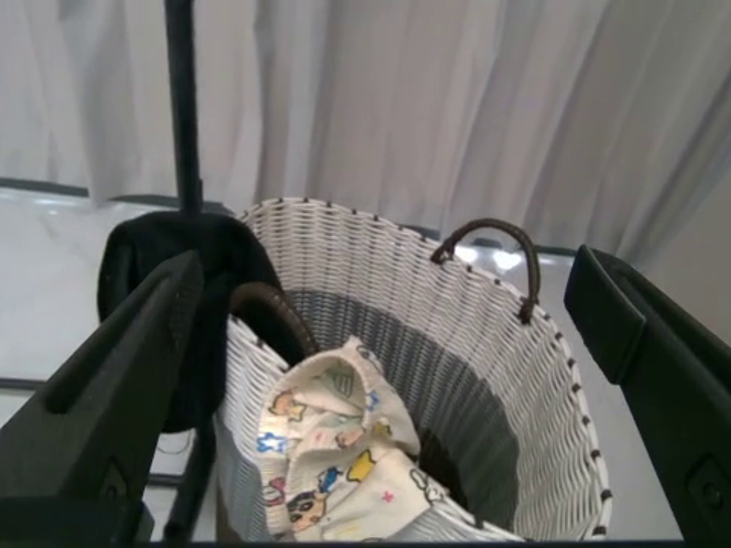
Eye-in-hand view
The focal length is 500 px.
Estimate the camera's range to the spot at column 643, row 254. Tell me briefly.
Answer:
It's about 1559 mm away.
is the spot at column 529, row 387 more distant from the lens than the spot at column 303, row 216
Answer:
no
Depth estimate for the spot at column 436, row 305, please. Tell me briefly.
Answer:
The spot at column 436, row 305 sits about 651 mm away.
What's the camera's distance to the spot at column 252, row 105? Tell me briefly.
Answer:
1283 mm from the camera.
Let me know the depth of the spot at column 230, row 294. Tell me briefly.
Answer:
408 mm.
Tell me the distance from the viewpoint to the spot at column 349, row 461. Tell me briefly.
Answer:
Somewhere near 352 mm.
